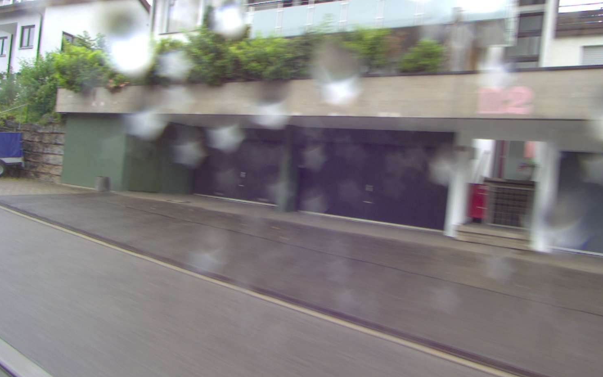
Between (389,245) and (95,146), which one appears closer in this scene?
(389,245)

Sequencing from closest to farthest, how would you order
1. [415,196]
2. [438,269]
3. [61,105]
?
[438,269], [415,196], [61,105]

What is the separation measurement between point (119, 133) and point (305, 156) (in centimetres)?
652

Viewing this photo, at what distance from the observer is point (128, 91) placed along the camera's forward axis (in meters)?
13.2

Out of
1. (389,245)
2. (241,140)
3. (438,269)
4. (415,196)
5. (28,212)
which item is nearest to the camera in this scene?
(438,269)

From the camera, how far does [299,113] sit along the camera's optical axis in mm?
9739

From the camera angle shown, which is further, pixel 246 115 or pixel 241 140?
pixel 241 140

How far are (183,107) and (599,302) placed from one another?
10631mm

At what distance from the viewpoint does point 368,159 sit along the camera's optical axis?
11.4m

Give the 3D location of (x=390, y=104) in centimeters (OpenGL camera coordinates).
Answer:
(192, 173, -851)

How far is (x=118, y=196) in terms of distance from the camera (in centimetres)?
1324

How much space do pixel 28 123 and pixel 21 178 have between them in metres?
2.47

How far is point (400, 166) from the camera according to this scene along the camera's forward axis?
10917mm

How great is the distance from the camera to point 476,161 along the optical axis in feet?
36.3

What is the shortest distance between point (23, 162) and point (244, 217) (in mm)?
11862

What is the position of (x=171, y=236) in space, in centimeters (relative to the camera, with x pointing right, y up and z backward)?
(-239, -85, -764)

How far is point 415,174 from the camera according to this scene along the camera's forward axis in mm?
10687

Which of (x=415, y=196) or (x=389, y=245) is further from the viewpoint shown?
(x=415, y=196)

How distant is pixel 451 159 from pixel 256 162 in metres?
6.71

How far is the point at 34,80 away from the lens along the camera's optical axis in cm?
1830

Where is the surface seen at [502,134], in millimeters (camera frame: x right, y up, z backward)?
(4777, 1231, -9283)

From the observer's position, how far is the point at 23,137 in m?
17.8

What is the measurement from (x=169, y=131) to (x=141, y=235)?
7946 mm
